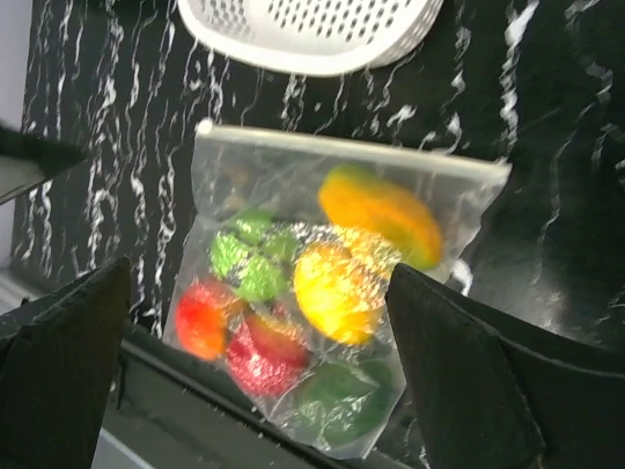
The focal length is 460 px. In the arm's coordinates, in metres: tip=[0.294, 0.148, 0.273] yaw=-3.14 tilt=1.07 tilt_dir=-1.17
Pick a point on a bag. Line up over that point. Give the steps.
Bag: pixel (307, 221)
Spot straight below the gripper: (431, 253)
Offset right in the picture: about -0.101 m
Offset up in the picture: about 0.026 m
Picture right, in the arm's axes = (cos(yaw), sin(yaw)) = (cos(-3.14), sin(-3.14)) = (-1.000, -0.002)
Picture up, in the arm's axes = (-sin(yaw), cos(yaw)) = (0.002, -1.000)
Move = offset right * picture right + offset up * picture up = -0.101 * (-1.000, -0.002) + 0.026 * (0.002, -1.000) = (0.101, -0.026) m
Target = tip + move = (0.294, 0.148) + (0.101, -0.026) = (0.395, 0.122) m
Length of the move = sqrt(0.101^2 + (-0.026)^2) = 0.104 m
Already lined up (within 0.02 m)? 0.104 >= 0.02, so no
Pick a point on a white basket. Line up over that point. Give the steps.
White basket: pixel (317, 1)
Spot straight below the gripper: (431, 253)
Offset right in the picture: about -0.100 m
Offset up in the picture: about 0.229 m
Picture right, in the arm's axes = (cos(yaw), sin(yaw)) = (cos(-3.14), sin(-3.14)) = (-1.000, -0.002)
Picture up, in the arm's axes = (-sin(yaw), cos(yaw)) = (0.002, -1.000)
Move = offset right * picture right + offset up * picture up = -0.100 * (-1.000, -0.002) + 0.229 * (0.002, -1.000) = (0.100, -0.229) m
Target = tip + move = (0.294, 0.148) + (0.100, -0.229) = (0.394, -0.081) m
Length of the move = sqrt(0.100^2 + (-0.229)^2) = 0.250 m
Already lined up (within 0.02 m)? 0.250 >= 0.02, so no
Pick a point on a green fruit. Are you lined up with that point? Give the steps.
Green fruit: pixel (252, 251)
Spot straight below the gripper: (431, 253)
Offset right in the picture: about -0.134 m
Offset up in the picture: about 0.001 m
Picture right, in the arm's axes = (cos(yaw), sin(yaw)) = (cos(-3.14), sin(-3.14)) = (-1.000, -0.002)
Picture up, in the arm's axes = (-sin(yaw), cos(yaw)) = (0.002, -1.000)
Move = offset right * picture right + offset up * picture up = -0.134 * (-1.000, -0.002) + 0.001 * (0.002, -1.000) = (0.134, -0.001) m
Target = tip + move = (0.294, 0.148) + (0.134, -0.001) = (0.428, 0.147) m
Length of the move = sqrt(0.134^2 + (-0.001)^2) = 0.134 m
Lined up (within 0.02 m)? 0.134 >= 0.02, so no
